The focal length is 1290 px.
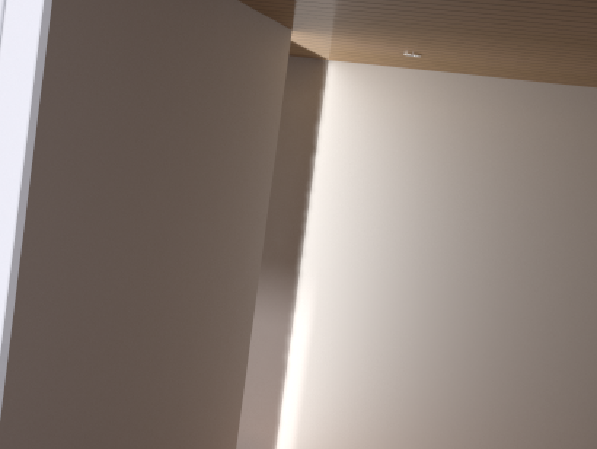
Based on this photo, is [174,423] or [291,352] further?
[291,352]

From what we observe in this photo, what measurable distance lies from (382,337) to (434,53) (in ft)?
6.33

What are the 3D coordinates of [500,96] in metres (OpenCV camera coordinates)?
(1.25, -0.79, 8.01)

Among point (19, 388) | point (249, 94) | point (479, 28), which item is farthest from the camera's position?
point (249, 94)

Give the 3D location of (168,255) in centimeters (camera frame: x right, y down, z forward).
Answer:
(-60, 14, 593)

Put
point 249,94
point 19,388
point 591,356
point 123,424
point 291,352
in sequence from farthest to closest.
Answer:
point 291,352, point 591,356, point 249,94, point 123,424, point 19,388

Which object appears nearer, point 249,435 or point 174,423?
point 174,423

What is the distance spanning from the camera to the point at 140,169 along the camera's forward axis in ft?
18.1

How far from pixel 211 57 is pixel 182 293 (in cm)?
112

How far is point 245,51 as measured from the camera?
21.4 feet

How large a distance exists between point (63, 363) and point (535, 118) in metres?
3.90

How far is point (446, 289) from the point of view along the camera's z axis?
8070mm

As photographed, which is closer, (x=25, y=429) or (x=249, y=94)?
(x=25, y=429)

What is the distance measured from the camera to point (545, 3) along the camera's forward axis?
17.2 feet

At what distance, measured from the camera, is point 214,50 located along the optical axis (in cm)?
614

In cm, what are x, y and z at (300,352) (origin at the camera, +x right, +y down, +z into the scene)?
(2, 83, 835)

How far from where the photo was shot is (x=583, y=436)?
7.79 meters

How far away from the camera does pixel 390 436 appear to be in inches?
321

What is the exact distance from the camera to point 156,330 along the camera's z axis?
5914 millimetres

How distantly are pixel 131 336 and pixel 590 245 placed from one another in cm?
332

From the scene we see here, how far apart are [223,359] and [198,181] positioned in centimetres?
112

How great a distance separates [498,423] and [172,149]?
3.20m

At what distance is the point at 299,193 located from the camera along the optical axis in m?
8.38
